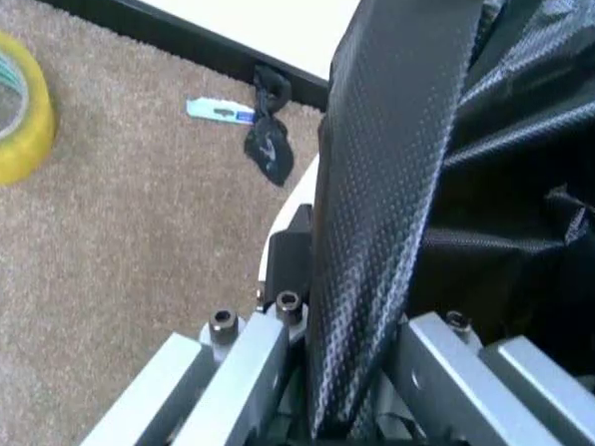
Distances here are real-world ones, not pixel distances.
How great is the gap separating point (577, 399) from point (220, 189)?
43.2 centimetres

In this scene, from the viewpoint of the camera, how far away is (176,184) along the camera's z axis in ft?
1.42

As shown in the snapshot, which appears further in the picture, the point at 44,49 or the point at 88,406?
the point at 44,49

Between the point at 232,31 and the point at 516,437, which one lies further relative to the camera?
the point at 232,31

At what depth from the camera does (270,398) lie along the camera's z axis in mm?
79

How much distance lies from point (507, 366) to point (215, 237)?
0.40 meters

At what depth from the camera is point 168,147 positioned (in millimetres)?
440

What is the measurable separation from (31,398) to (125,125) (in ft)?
0.84

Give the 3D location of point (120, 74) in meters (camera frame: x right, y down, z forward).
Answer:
(-0.242, -0.152, 0.431)

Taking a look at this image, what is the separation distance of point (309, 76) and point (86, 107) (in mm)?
318

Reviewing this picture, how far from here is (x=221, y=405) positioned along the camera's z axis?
64 mm

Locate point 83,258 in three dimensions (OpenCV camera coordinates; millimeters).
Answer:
(-247, 31, 363)

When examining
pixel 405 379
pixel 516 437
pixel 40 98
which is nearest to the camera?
pixel 516 437

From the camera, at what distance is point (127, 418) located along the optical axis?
6.2 cm

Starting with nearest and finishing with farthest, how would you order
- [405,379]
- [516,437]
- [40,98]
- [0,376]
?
[516,437] → [405,379] → [0,376] → [40,98]

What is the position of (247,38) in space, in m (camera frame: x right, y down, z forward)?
(-0.072, -0.199, 0.461)

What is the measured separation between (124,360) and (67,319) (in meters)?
0.07

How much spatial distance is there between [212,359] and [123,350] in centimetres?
33.6

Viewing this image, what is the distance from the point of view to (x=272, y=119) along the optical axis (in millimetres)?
518

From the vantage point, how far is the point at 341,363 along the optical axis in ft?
0.26

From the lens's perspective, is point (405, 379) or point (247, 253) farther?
point (247, 253)

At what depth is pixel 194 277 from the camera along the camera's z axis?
0.42 meters

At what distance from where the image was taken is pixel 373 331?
0.08 meters
